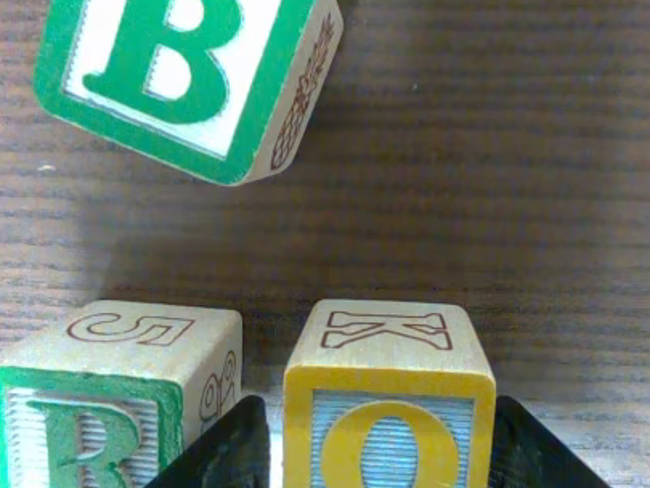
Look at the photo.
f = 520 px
Compute the depth of the spot at pixel (146,437) in camera coordinates.
[A] 7.8 cm [B] 11.4 cm [C] 16.7 cm [D] 24.5 cm
[A] 7.8 cm
Which sits further from the lens, the spot at pixel (634,158) or the spot at pixel (100,13)?
[A] the spot at pixel (634,158) [B] the spot at pixel (100,13)
[A] the spot at pixel (634,158)
what's the real distance the spot at pixel (634,158) to the spot at pixel (262,480)
[A] 33.5 cm [B] 8.8 cm [C] 17.1 cm
[B] 8.8 cm
What is the distance between the camera and the spot at pixel (169,304)?
[A] 54.6 cm [B] 10.6 cm [C] 18.3 cm [D] 31.6 cm
[B] 10.6 cm
Depth reading at the spot at pixel (395,358)?
[A] 7.5 cm [B] 12.9 cm
[A] 7.5 cm
So how far away from us is the spot at pixel (222,215) in this picture?
[A] 30.3 cm [B] 10.1 cm [C] 5.8 cm [D] 17.5 cm
[B] 10.1 cm
